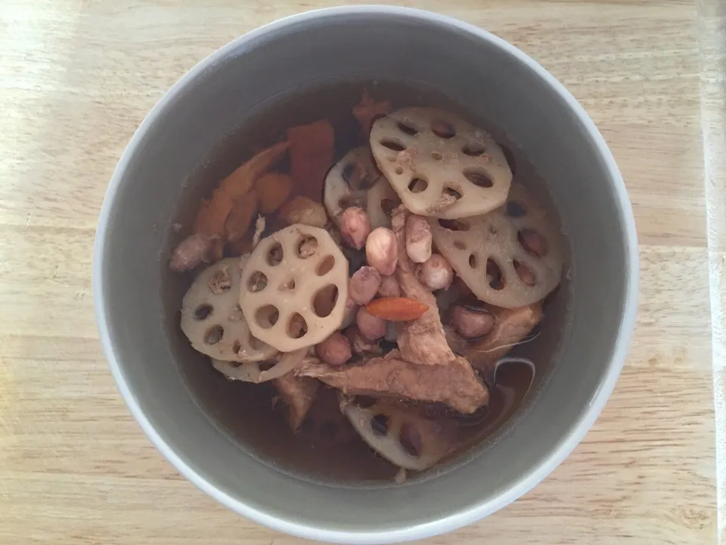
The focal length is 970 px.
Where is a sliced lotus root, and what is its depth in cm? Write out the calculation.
Location: (440, 163)
Endpoints: (372, 129), (505, 197)
Size in pixels = √((505 - 372)² + (197 - 129)²) = 149 px
Actual size ≈ 5.2 cm
Distance from the camera = focal length × actual size / size in pixels = 970 × 5.2 / 149 = 33.9 cm
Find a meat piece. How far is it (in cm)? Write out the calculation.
Location: (406, 381)
Endpoints: (296, 370), (488, 391)
Size in pixels = √((488 - 296)² + (391 - 370)²) = 193 px
Actual size ≈ 6.7 cm
Distance from the camera = focal length × actual size / size in pixels = 970 × 6.7 / 193 = 33.7 cm
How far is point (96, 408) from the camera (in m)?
0.36
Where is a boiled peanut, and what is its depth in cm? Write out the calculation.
Location: (382, 250)
Endpoints: (378, 227), (386, 275)
Size in pixels = √((386 - 378)² + (275 - 227)²) = 49 px
Actual size ≈ 1.6 cm
Distance from the camera = focal length × actual size / size in pixels = 970 × 1.6 / 49 = 31.7 cm
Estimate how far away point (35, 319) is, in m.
0.37
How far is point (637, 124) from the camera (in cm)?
37.5
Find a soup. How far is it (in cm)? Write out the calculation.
Location: (364, 284)
Endpoints: (297, 475), (430, 91)
Size in pixels = √((430 - 297)² + (475 - 91)²) = 406 px
Actual size ≈ 14.3 cm
Distance from the camera = focal length × actual size / size in pixels = 970 × 14.3 / 406 = 34.2 cm
